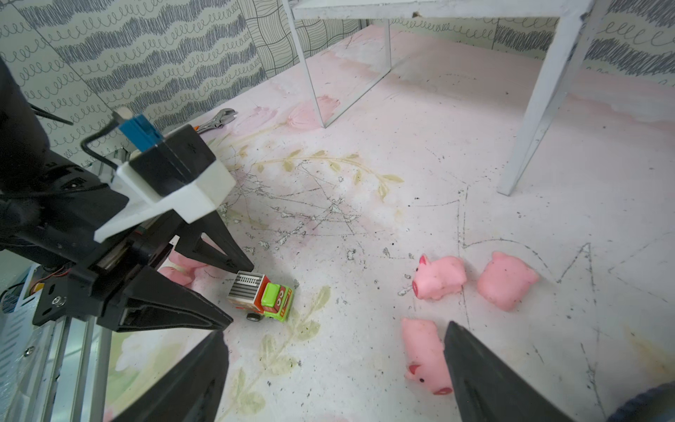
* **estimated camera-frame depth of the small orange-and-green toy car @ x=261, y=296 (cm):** 21.6
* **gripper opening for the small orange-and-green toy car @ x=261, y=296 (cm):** 5.7
